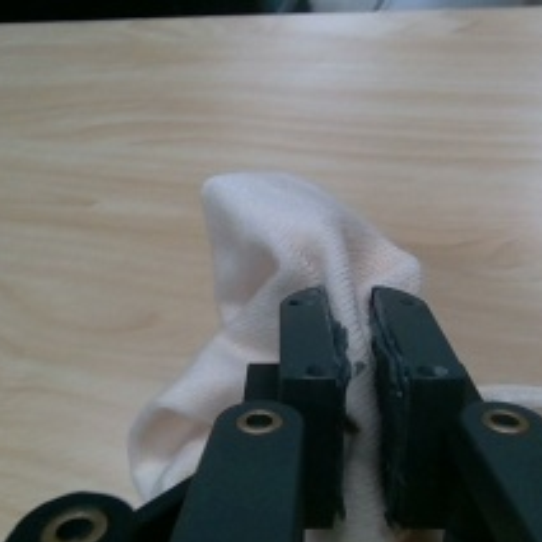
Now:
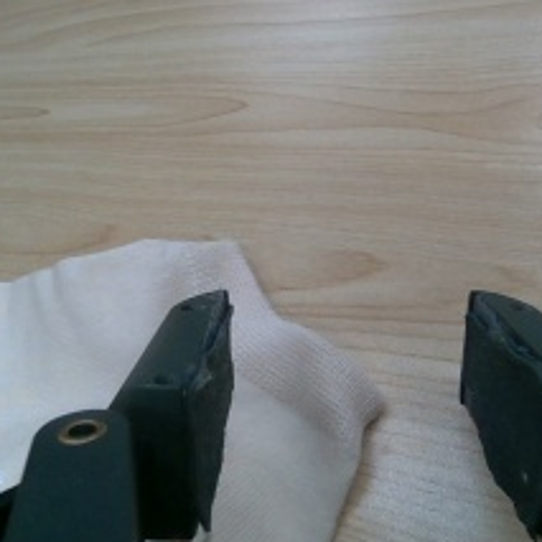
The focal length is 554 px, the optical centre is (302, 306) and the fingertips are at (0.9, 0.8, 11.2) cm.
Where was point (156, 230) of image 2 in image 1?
[193, 320]
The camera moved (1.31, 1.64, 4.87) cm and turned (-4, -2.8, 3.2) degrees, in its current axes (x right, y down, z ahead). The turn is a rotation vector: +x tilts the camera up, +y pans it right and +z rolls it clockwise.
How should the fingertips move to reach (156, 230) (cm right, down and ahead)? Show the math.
Match in image 1: (193, 320)
Lens distortion: small
Corrected for the turn = (193, 320) rotated by (4, 2.8, -3.2) degrees = (221, 287)
Disparity in x = 221 - 156 = 65 px
Pixels from centre = 221 - 302 = -81 px
Depth = (focal length * move right - pixels from centre * move ahead) / disparity = (554 * 1.31 - (-81) * 4.87) / 65 = (725.74 - (-394.47)) / 65 = 1120.21 / 65 = 17.2 cm
Right of the camera = (x - centre x) * depth / focal length = (156 - 302) * 17.2 / 554 = -4.5 cm
Down from the camera = (y - centre y) * depth / focal length = (230 - 306) * 17.2 / 554 = -2.4 cm
From the fingertips = (right, down, depth) - fingertips = (-4.5, -2.4, 17.2) - (0.9, 0.8, 11.2) = (-5.4, -3.2, 6.0) cm
Between the fingers? no
